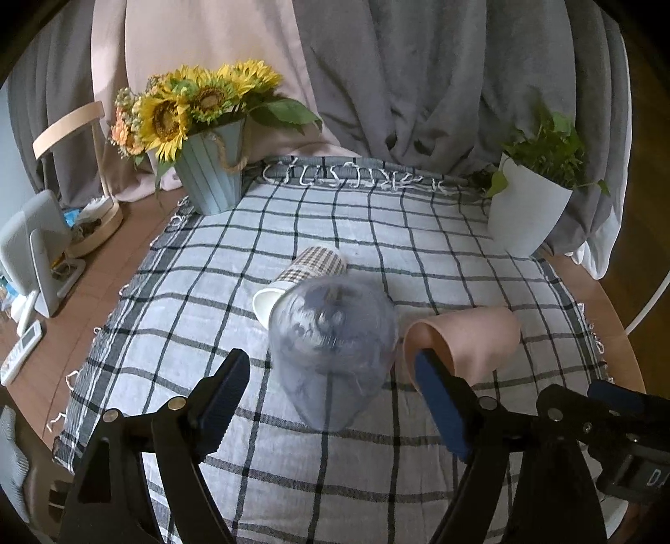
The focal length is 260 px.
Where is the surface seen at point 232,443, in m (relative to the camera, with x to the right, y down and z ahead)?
(-0.084, 0.135, 0.175)

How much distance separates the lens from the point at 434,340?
205mm

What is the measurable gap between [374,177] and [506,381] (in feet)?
1.396

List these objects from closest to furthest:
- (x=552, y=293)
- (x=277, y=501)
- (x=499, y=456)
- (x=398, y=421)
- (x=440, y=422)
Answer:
(x=499, y=456)
(x=440, y=422)
(x=277, y=501)
(x=398, y=421)
(x=552, y=293)

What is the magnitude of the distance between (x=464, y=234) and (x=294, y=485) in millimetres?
426

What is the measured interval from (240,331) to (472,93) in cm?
50.9

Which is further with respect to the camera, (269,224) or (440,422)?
(269,224)

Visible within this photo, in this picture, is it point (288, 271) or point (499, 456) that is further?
point (288, 271)

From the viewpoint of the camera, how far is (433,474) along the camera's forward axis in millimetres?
158

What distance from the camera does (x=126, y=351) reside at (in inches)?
8.72

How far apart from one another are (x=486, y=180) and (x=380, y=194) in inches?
9.36

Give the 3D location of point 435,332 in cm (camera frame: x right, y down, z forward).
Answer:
(8.6, 4.0, 20.0)

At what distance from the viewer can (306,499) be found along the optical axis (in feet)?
0.481

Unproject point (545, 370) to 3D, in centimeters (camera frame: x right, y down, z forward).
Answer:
(25.7, 10.4, 21.6)

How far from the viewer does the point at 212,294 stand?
285mm

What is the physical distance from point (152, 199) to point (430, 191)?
646 millimetres

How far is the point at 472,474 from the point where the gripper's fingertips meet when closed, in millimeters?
95

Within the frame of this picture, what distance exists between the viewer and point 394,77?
1.100ft

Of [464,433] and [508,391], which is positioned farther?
[508,391]

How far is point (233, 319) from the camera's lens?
0.264 metres

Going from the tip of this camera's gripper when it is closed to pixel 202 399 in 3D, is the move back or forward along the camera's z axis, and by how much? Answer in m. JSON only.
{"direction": "back", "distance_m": 0.059}

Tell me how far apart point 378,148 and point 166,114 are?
38.5cm

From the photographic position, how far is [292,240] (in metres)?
0.365

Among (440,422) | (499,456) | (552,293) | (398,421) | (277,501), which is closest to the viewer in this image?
(499,456)

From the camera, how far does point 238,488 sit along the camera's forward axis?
5.81 inches

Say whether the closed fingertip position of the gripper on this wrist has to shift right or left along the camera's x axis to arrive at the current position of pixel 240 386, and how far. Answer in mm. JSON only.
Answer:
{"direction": "left", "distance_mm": 38}

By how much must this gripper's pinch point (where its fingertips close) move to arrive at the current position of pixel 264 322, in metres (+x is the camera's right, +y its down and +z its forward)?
(-0.066, 0.003, 0.114)
